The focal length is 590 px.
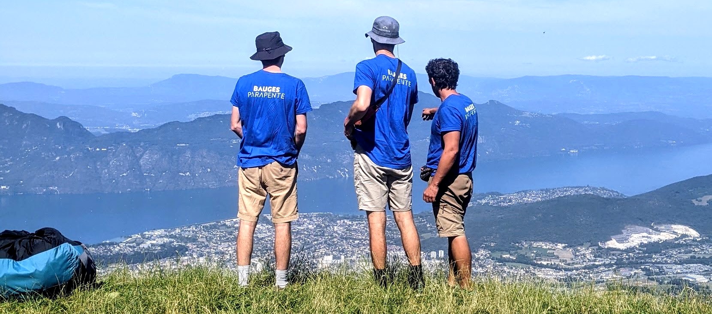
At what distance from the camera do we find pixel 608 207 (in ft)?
257

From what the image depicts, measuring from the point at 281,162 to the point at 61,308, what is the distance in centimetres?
170

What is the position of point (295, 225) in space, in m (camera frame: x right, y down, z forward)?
(-6.46, 7.40, 63.34)

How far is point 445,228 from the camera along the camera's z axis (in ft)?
14.6

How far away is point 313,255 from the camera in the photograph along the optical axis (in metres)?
5.23

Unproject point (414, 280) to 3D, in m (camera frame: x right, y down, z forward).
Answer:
(0.42, 0.89, 4.25)

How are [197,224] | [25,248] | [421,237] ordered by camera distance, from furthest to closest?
[197,224]
[421,237]
[25,248]

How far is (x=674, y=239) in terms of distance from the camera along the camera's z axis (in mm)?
60812

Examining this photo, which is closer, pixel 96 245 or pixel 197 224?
pixel 96 245

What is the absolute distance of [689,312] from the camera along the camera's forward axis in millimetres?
3703

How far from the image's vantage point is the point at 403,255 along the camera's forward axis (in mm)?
5223

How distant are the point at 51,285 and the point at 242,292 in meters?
1.24

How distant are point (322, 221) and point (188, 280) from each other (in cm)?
6246

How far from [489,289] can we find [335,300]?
113 centimetres

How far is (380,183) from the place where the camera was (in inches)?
172

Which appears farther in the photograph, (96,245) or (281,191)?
(96,245)

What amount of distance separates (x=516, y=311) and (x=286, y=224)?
1.75 m

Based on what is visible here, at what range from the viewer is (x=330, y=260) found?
531cm

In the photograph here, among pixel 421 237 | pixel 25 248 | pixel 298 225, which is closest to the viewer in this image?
pixel 25 248

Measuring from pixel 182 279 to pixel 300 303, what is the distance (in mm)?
931

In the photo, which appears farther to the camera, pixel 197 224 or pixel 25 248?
pixel 197 224

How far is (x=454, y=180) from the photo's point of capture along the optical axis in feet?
14.6

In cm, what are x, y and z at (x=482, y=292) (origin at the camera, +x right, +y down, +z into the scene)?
(84, 90, 393)
